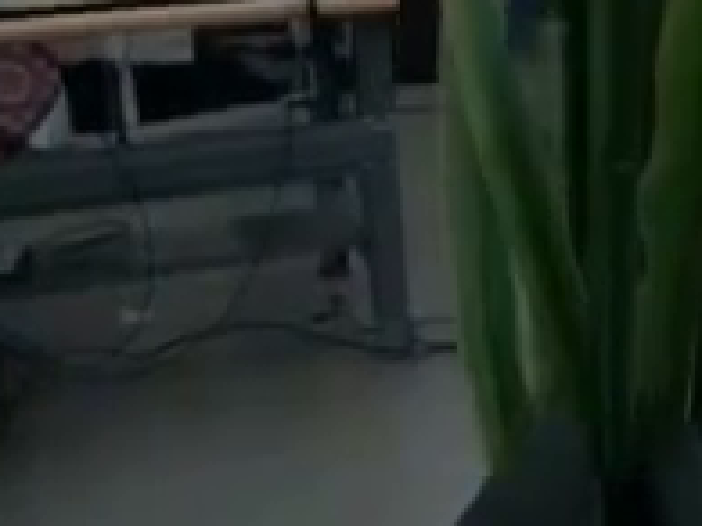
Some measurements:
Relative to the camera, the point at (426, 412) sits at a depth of 258 cm.
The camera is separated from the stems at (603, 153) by 10 cm.
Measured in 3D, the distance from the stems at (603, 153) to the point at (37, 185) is 262 cm.
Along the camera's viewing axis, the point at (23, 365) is 295 cm out.
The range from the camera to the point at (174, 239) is 305 cm.
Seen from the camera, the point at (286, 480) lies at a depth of 235 cm.
